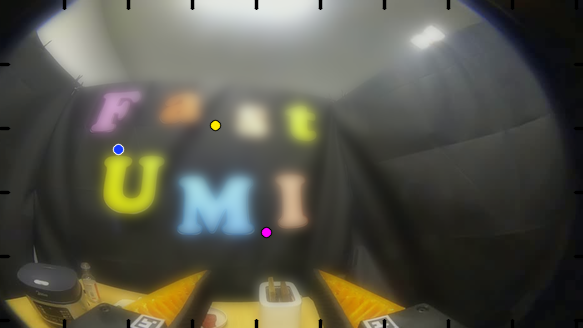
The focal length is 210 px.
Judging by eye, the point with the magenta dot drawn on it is 93.8 centimetres from the camera.
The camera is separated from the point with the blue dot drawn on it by 77.7 centimetres.
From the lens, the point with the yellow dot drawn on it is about 105.9 centimetres away.
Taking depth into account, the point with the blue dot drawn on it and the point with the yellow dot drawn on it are 57.4 centimetres apart.
